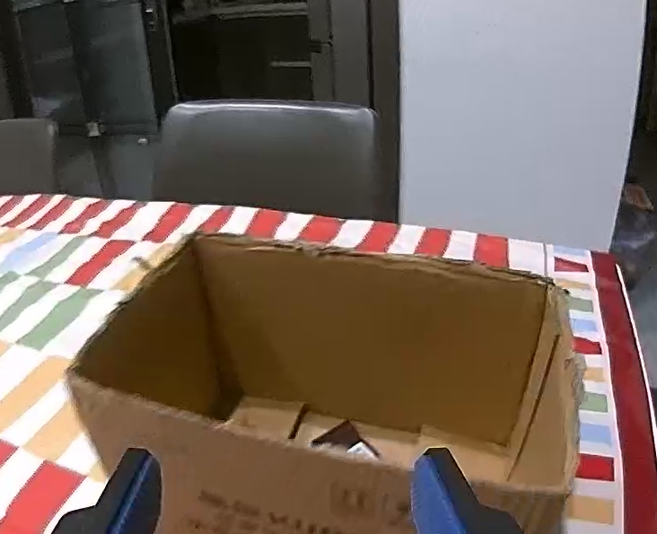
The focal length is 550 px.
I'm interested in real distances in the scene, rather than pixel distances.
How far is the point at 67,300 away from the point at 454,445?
1.407 feet

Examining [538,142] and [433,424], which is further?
[538,142]

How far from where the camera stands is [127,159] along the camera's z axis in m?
1.877

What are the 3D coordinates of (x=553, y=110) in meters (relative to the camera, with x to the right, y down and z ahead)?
(0.547, -0.383, 1.232)

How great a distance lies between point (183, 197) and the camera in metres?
0.847

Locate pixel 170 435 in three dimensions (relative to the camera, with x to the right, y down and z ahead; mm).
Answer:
(-68, 72, 223)

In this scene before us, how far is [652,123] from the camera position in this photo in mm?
3277

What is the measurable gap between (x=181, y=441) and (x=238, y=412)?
0.592ft

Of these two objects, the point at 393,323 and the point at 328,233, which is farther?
the point at 328,233

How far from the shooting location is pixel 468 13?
117.7 centimetres

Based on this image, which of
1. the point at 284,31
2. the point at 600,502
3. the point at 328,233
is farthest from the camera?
the point at 284,31

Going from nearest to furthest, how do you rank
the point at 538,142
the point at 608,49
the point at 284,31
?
the point at 608,49
the point at 538,142
the point at 284,31

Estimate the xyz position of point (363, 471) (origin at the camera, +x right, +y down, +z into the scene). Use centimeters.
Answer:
(1.4, 7.5, 19.5)

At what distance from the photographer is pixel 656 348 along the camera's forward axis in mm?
1540

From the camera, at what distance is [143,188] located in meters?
1.918

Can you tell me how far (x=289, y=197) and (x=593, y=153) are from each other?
2.839 ft

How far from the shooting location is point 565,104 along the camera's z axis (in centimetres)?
121.4

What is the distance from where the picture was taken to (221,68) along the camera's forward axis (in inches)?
137.26

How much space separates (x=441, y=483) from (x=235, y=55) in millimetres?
3666

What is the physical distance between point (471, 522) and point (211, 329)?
1.021 ft

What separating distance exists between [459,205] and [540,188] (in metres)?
0.225

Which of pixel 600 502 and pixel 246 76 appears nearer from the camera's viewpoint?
pixel 600 502

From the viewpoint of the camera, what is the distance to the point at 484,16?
1169 millimetres
